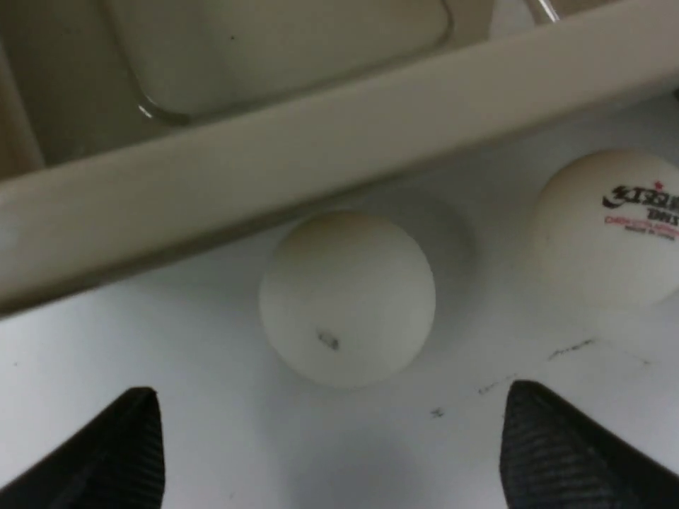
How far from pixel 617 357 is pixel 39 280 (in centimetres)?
15.7

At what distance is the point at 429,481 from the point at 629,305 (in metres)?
0.065

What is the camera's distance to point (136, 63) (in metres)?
0.183

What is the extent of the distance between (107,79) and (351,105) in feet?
0.392

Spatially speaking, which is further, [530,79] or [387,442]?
[387,442]

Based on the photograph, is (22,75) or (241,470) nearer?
(241,470)

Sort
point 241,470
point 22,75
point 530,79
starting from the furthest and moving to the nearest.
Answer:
1. point 22,75
2. point 241,470
3. point 530,79

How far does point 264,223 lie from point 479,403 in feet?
0.349

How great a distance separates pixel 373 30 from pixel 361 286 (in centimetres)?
10.3

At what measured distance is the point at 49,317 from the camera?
157 millimetres

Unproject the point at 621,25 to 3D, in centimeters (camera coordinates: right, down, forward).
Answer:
(4.2, -3.4, 9.9)

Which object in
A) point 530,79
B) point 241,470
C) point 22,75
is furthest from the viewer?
point 22,75

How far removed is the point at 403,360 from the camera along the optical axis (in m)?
0.143

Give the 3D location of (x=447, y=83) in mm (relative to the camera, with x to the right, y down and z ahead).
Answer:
(15, -23, 89)

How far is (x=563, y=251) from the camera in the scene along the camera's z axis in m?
0.162

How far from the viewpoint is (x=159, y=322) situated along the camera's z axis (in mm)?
161

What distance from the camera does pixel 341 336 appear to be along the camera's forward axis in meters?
0.135

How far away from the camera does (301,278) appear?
0.448ft

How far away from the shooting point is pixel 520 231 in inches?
7.44

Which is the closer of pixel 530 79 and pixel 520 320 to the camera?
pixel 530 79

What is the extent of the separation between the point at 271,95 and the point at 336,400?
89 mm

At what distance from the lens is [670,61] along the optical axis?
99 mm

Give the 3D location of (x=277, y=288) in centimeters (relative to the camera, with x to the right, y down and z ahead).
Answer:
(-1.3, 0.7, 13.9)
